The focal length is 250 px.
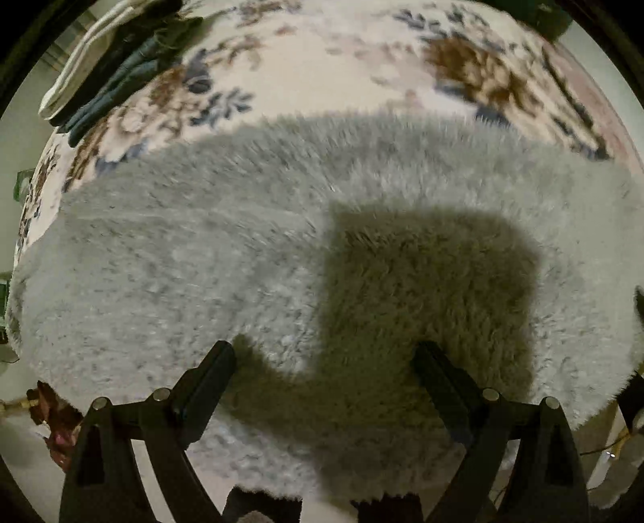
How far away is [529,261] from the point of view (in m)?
0.086

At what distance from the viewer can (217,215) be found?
123 mm

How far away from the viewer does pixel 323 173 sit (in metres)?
0.114

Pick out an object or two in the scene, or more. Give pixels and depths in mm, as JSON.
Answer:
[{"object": "floral bedspread", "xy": [354, 60], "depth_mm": 121}, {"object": "shaggy grey blanket", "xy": [201, 250], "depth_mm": 123}]

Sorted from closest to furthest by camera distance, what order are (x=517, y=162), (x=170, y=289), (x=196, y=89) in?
(x=517, y=162) → (x=170, y=289) → (x=196, y=89)

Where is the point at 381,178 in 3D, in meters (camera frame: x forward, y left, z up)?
(0.107, -0.026, 0.043)

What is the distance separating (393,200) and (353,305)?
0.050 metres

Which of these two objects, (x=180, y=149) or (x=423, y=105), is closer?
(x=423, y=105)

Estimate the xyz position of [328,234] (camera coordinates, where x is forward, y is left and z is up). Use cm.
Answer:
(10.9, -0.2, 1.6)

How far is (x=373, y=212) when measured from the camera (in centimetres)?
10.6

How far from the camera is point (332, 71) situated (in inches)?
4.88

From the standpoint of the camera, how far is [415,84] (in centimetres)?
11.1

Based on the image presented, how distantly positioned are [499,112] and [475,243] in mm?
95

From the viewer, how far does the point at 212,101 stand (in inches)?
5.70

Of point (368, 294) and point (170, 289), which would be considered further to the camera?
point (170, 289)

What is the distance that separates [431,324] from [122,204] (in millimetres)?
238

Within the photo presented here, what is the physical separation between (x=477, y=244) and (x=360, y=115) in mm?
90

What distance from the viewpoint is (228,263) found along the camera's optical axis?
0.118m
